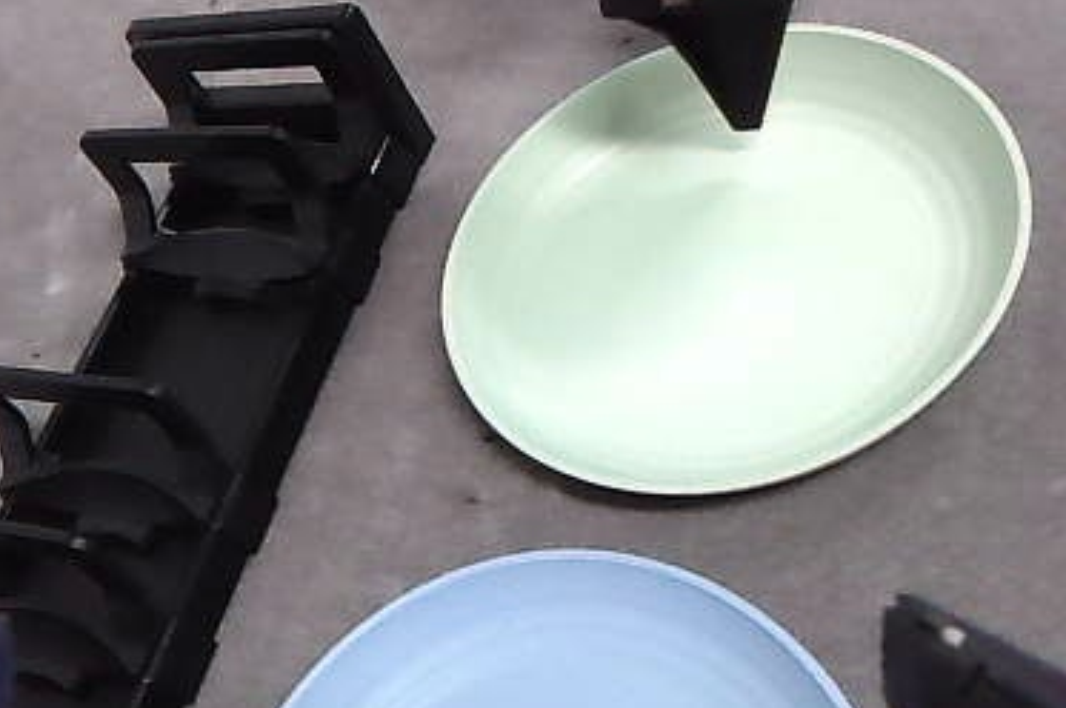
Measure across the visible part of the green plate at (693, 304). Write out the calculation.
Real size ~ 19.8 cm
Opposite edges: (444, 316), (1029, 210)
Size in the image = sqrt((1029 - 444)**2 + (316 - 210)**2) = 595 px
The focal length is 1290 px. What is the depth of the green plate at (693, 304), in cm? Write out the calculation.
Depth = focal length * real size / size in the image = 1290 * 19.8 / 595 = 42.9 cm
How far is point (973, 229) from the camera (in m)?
0.43
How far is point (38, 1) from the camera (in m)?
0.76
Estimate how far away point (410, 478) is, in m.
0.47
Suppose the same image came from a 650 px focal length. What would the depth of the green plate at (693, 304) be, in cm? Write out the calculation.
Depth = focal length * real size / size in the image = 650 * 19.8 / 595 = 21.6 cm
